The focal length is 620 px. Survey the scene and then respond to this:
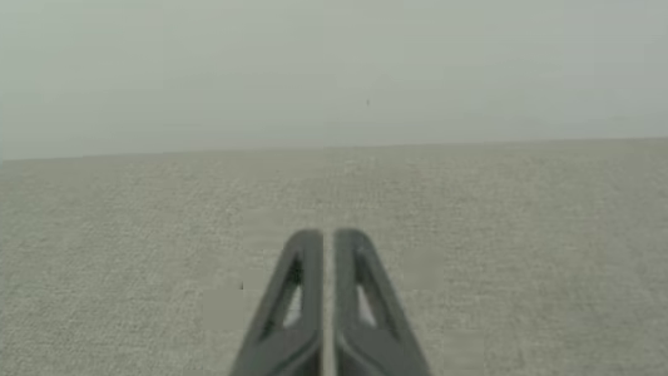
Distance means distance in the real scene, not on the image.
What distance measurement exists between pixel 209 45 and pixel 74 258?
343 millimetres

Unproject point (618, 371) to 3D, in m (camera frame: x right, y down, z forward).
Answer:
(0.113, 0.073, 0.241)

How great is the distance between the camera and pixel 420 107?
629 millimetres

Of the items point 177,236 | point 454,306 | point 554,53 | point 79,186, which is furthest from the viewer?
point 554,53

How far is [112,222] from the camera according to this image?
37.8 centimetres

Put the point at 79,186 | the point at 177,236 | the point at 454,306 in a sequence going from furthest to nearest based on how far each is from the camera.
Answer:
the point at 79,186 → the point at 177,236 → the point at 454,306

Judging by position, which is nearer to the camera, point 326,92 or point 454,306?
point 454,306

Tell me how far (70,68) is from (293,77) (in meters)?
0.25

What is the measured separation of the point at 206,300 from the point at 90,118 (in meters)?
0.46

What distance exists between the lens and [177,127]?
0.68 metres

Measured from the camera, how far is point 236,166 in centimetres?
44.6

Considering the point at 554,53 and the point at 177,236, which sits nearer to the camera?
the point at 177,236

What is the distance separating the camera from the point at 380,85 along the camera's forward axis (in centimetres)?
62.4

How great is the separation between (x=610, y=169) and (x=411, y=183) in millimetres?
127

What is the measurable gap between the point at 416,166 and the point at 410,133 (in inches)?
8.91

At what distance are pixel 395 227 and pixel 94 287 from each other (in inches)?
6.47

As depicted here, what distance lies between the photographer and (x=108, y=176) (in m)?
0.45

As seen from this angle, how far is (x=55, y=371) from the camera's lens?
0.26 metres

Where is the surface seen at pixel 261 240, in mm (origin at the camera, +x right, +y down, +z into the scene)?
(-41, 29, 345)

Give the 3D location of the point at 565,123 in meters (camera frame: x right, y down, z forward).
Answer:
(0.230, -0.064, 0.617)

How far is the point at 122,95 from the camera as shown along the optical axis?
668mm

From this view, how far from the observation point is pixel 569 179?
0.39 m
